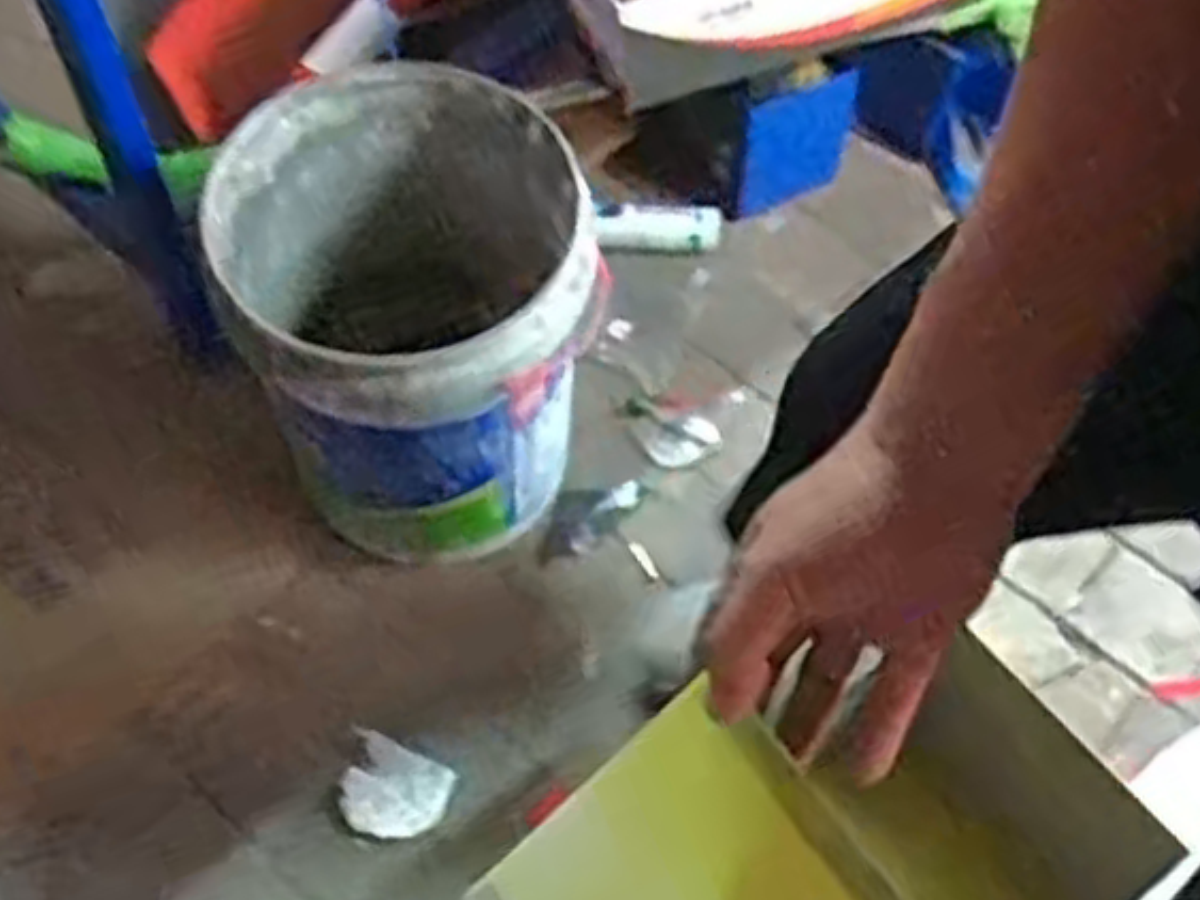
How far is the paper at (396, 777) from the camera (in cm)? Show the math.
Edge pixels: (341, 774), (448, 809)
Real span ≈ 10.2 cm
Span in the image = √((448 − 341)² + (809 − 774)²) = 113 px
Focal length ≈ 1430 px
Distance from the camera = focal length × real span / span in the image = 1430 × 10.2 / 113 = 129.1 cm
